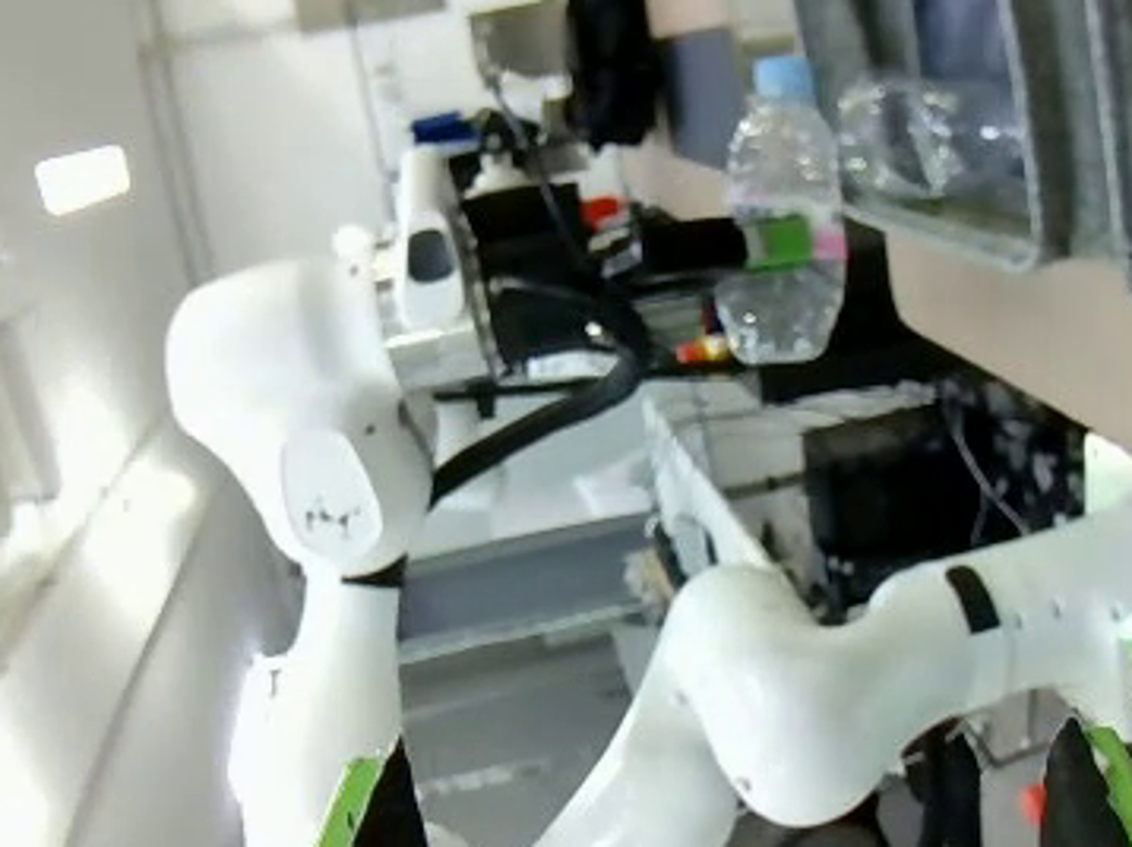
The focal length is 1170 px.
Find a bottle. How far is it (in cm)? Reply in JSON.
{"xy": [779, 308], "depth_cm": 61.5}
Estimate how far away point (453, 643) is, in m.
5.365
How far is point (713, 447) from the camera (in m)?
3.152
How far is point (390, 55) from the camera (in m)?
5.518
